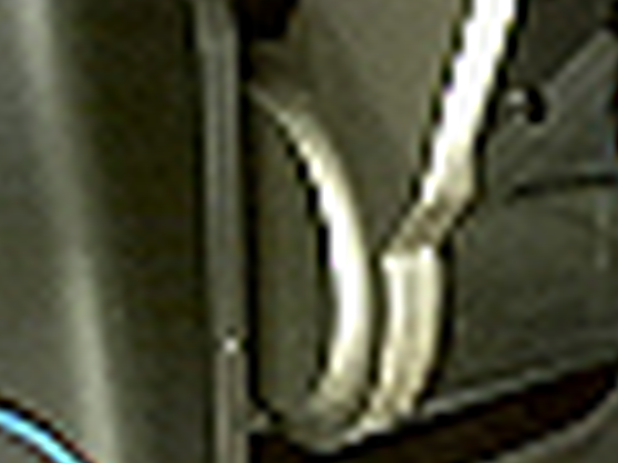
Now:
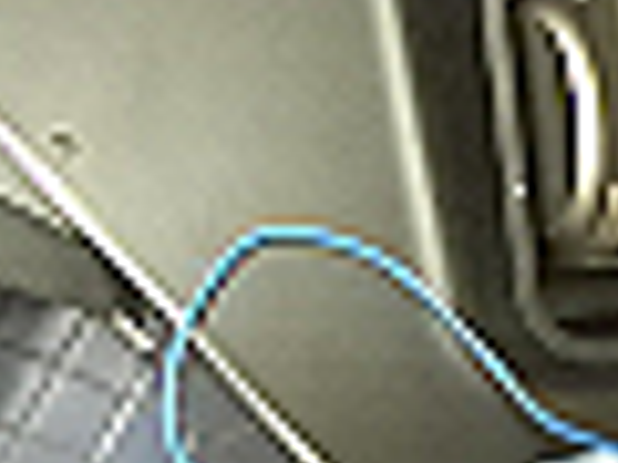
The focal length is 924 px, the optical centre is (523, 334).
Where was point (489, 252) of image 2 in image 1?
[190, 433]
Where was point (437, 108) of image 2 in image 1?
[112, 219]
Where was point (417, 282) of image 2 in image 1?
out of view
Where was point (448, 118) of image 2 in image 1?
[127, 239]
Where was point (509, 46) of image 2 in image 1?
[231, 167]
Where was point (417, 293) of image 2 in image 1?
out of view
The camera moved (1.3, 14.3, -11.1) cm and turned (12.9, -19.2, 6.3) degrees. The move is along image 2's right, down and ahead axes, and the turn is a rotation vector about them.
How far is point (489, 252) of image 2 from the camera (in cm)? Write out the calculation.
Match in image 1: (190, 433)
Lens distortion: small
Corrected for the turn = (190, 433) rotated by (-12.9, 19.2, -6.3) degrees = (529, 661)
Disparity in y = 661 − 252 = 409 px
Pixels from centre = 661 − 334 = 327 px
Depth = (focal length × move down − pixels from centre × move ahead) / disparity = (924 × 14.3 − 327 × (-11.1)) / 409 = (13213.2 − (-3629.7)) / 409 = 16842.9 / 409 = 41.2 cm
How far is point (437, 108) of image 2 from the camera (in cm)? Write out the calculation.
Match in image 1: (112, 219)
Lens distortion: small
Corrected for the turn = (112, 219) rotated by (-12.9, 19.2, -6.3) degrees = (448, 456)
Disparity in y = 456 − 108 = 348 px
Pixels from centre = 456 − 334 = 122 px
Depth = (focal length × move down − pixels from centre × move ahead) / disparity = (924 × 14.3 − 122 × (-11.1)) / 348 = (13213.2 − (-1354.2)) / 348 = 14567.4 / 348 = 41.9 cm
